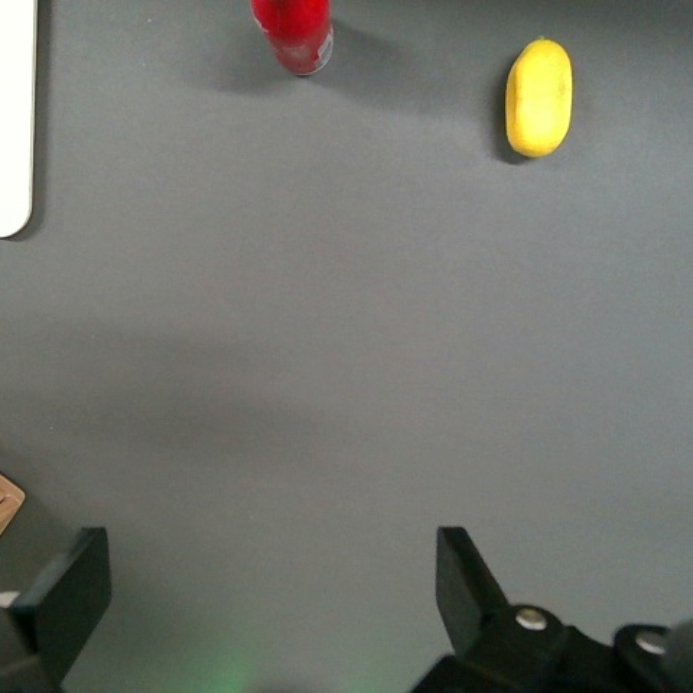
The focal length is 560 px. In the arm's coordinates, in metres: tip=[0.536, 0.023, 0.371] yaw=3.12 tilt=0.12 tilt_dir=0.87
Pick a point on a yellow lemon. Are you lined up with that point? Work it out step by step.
Yellow lemon: pixel (540, 85)
Going straight down, the gripper lands at: (322, 315)
Gap right in the image ≈ 0.169 m
Gap up in the image ≈ 0.183 m
Image right, in the arm's axes = (cos(yaw), sin(yaw)) = (cos(3.12), sin(3.12)) = (-1.000, 0.022)
Image up, in the arm's axes = (-sin(yaw), cos(yaw)) = (-0.022, -1.000)
Move = gap right × image right + gap up × image up = 0.169 × (-1.000, 0.022) + 0.183 × (-0.022, -1.000) = (-0.173, -0.179) m
Goal = tip + move = (0.536, 0.023) + (-0.173, -0.179) = (0.363, -0.156) m
Length of the move = √((-0.173)² + (-0.179)²) = 0.249 m
Lined up (within 0.02 m)? 0.249 ≥ 0.02, so no
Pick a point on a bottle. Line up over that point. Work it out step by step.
Bottle: pixel (296, 28)
Going straight down, the gripper lands at: (322, 315)
Gap right in the image ≈ -0.008 m
Gap up in the image ≈ 0.207 m
Image right, in the arm's axes = (cos(yaw), sin(yaw)) = (cos(3.12), sin(3.12)) = (-1.000, 0.022)
Image up, in the arm's axes = (-sin(yaw), cos(yaw)) = (-0.022, -1.000)
Move = gap right × image right + gap up × image up = -0.008 × (-1.000, 0.022) + 0.207 × (-0.022, -1.000) = (0.003, -0.207) m
Goal = tip + move = (0.536, 0.023) + (0.003, -0.207) = (0.539, -0.184) m
Length of the move = √(0.003² + (-0.207)²) = 0.207 m
Lined up to begin with (within 0.02 m)? 0.207 ≥ 0.02, so no
